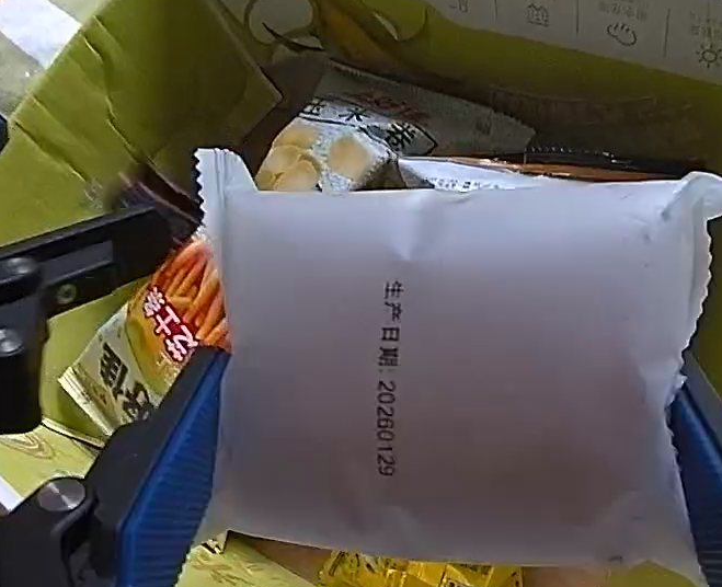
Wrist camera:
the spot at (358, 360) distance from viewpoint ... 11 cm
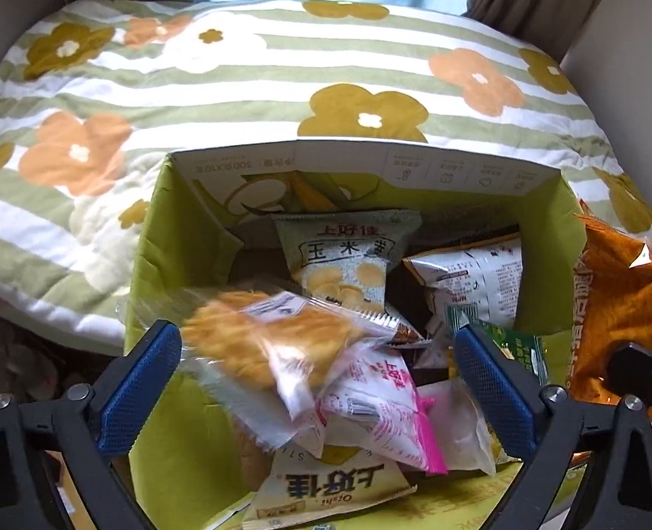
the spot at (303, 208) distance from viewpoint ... 26 cm
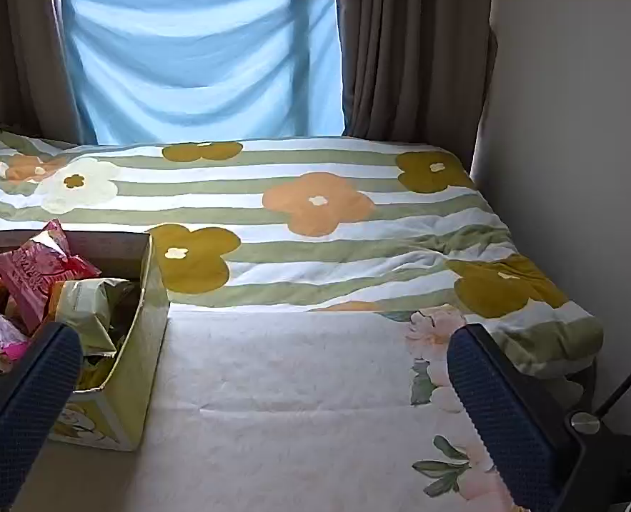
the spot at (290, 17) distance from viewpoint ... 141 cm
